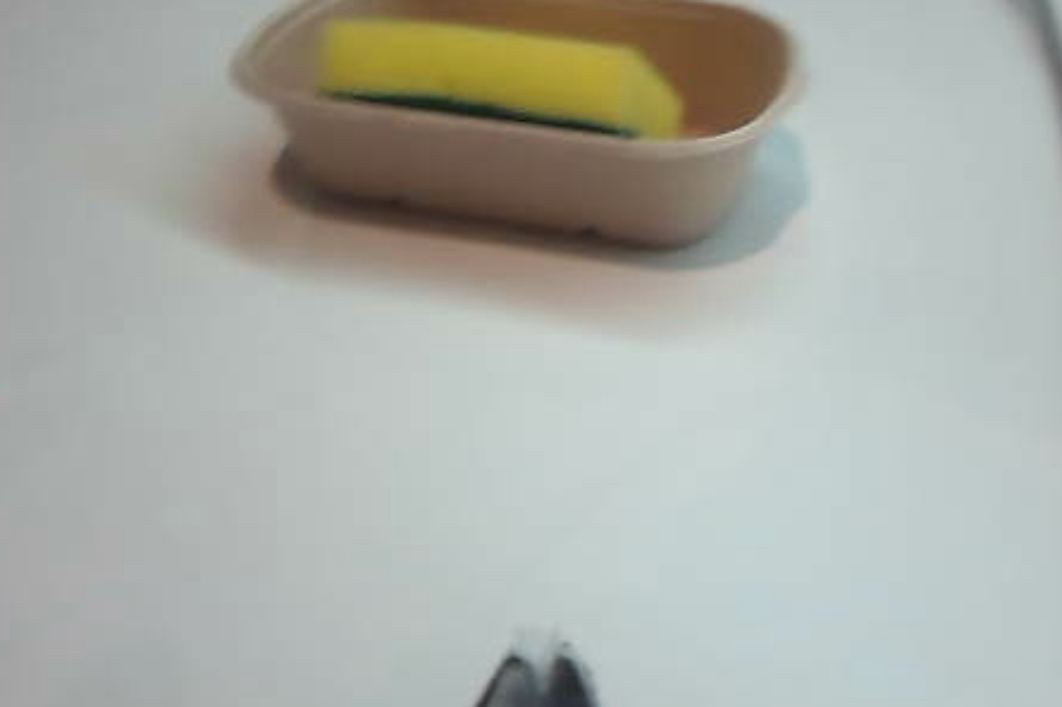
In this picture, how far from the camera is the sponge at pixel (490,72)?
About 342mm
